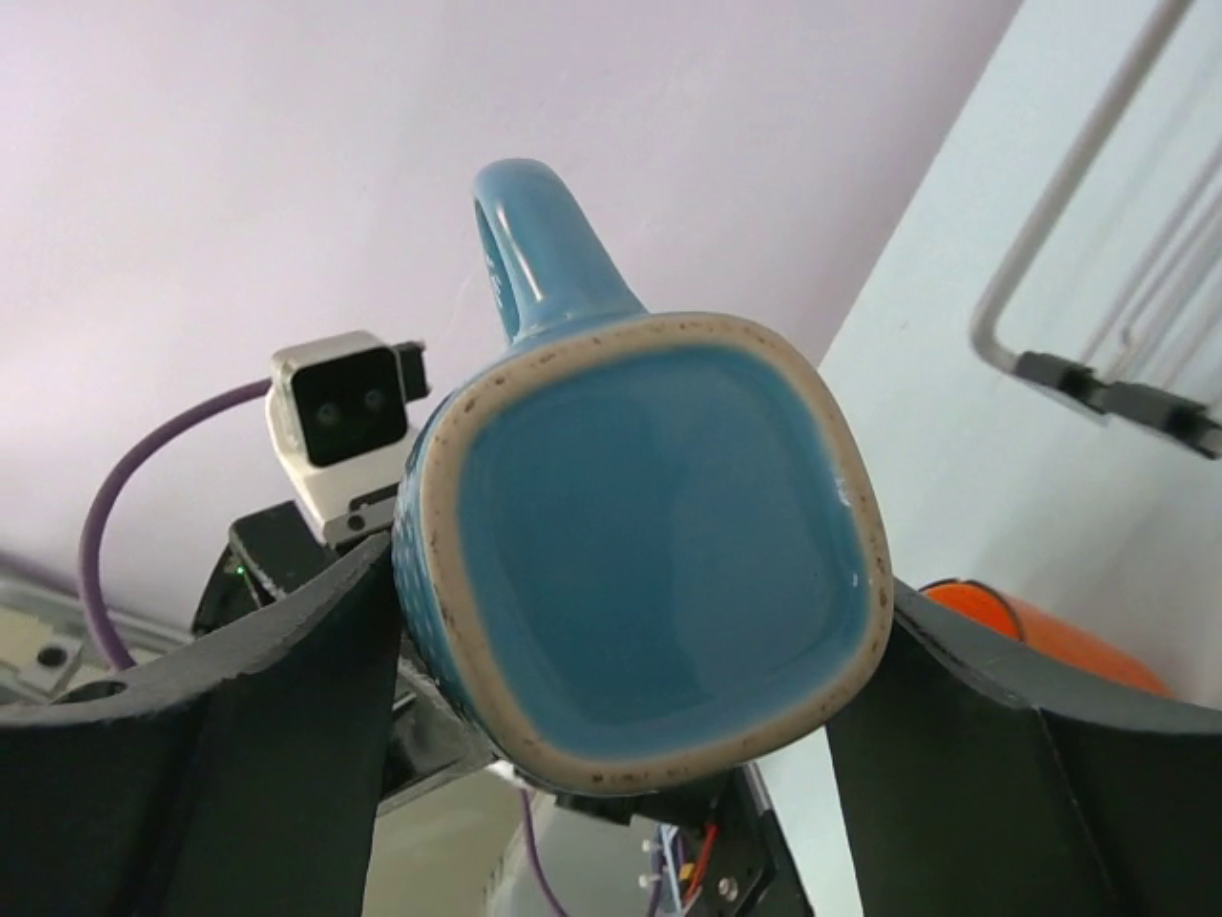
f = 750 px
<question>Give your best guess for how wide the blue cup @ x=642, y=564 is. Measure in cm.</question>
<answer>5.5 cm</answer>
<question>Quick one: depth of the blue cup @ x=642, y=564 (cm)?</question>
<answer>8.1 cm</answer>
